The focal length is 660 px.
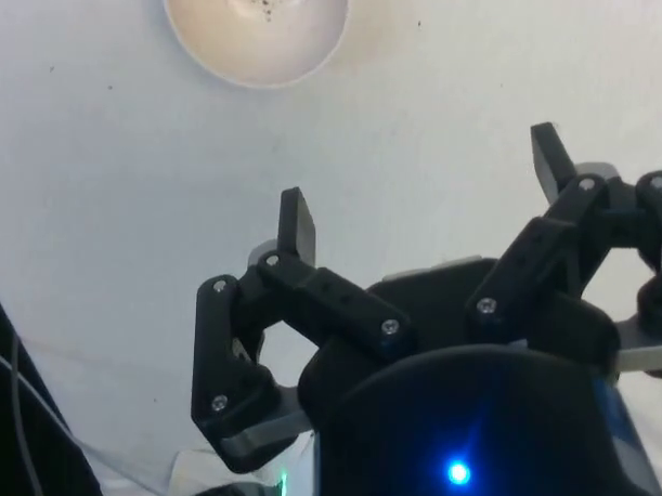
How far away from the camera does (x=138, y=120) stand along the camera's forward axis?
0.54 m

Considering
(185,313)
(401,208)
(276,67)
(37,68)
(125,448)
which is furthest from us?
(125,448)

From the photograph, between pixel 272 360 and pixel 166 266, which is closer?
pixel 166 266

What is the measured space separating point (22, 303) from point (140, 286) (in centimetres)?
12.9

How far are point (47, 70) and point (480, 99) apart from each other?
337mm

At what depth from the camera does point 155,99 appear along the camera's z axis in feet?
1.73

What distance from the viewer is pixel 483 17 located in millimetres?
484

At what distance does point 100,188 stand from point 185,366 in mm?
250

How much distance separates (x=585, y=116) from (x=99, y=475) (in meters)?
0.76

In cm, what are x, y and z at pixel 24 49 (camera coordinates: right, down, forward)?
(-23.0, -14.9, 50.2)

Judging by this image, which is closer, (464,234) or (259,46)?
(259,46)

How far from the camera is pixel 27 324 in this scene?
0.70m

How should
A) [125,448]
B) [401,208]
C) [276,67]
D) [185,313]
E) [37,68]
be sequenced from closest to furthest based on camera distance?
[276,67] < [37,68] < [401,208] < [185,313] < [125,448]

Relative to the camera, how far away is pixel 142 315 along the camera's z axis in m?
0.69

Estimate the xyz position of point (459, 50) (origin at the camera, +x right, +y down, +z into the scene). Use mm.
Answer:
(97, -148, 500)

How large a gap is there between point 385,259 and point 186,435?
383 mm

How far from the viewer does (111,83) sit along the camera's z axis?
52.0 cm

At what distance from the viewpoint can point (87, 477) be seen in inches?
35.94

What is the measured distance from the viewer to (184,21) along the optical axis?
44.1cm

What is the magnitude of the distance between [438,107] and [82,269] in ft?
1.23

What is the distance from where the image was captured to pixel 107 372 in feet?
2.47

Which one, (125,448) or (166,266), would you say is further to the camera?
(125,448)

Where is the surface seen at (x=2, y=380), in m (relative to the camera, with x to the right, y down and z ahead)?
(-0.382, 0.155, 0.769)
